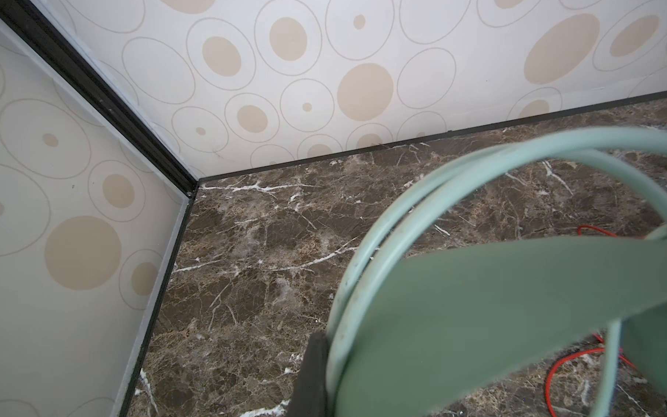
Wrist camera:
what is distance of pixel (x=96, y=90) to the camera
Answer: It's 15.6in away.
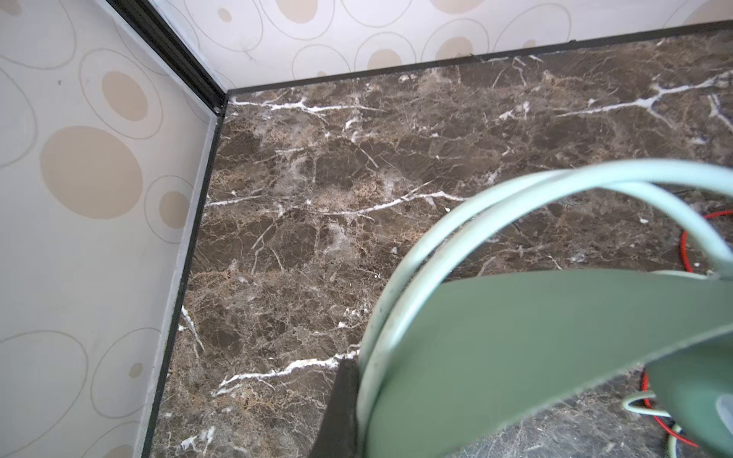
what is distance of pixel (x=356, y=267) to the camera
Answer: It's 12.8in away.
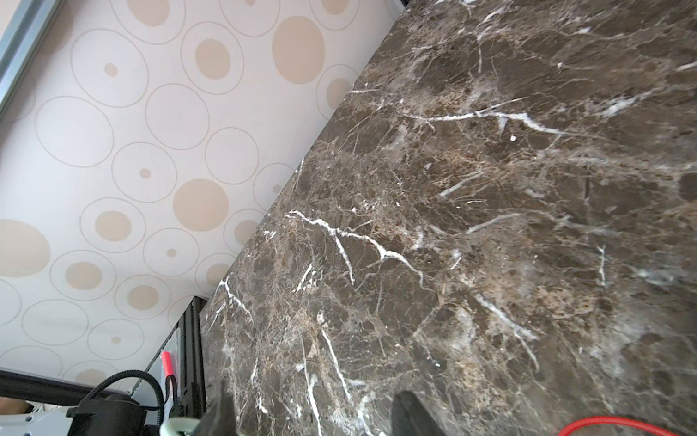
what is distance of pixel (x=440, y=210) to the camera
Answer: It's 12.4in away.
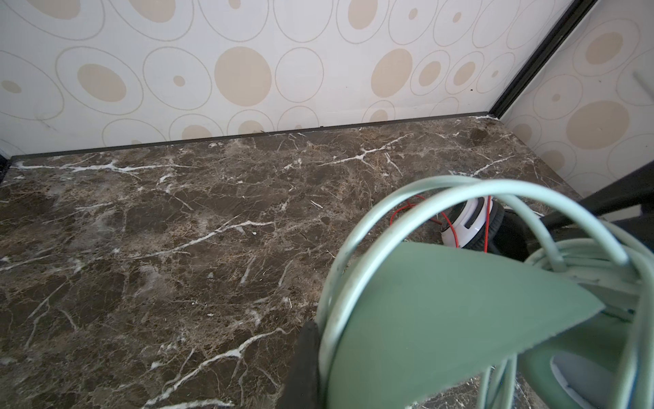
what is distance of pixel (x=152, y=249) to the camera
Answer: It's 13.1in away.
